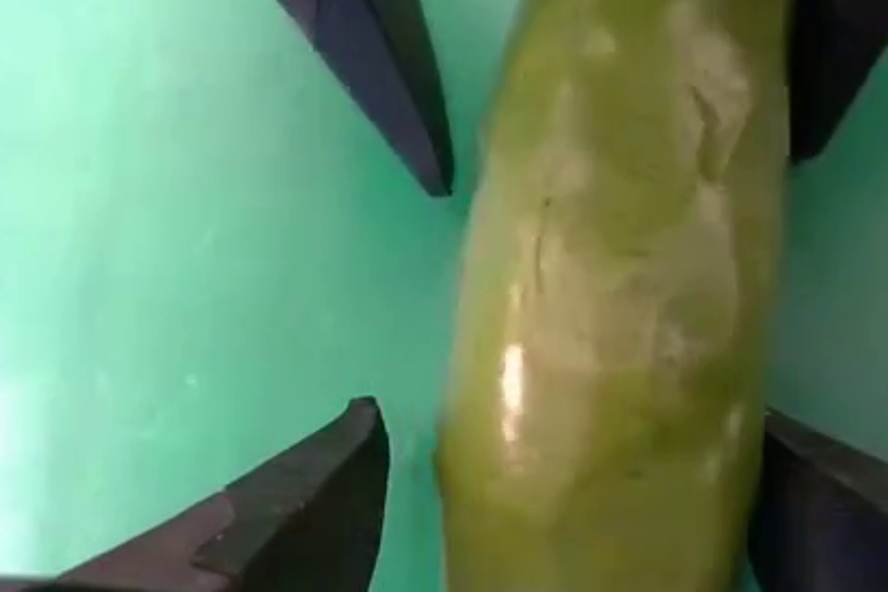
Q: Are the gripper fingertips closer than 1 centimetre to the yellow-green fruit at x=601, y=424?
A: No
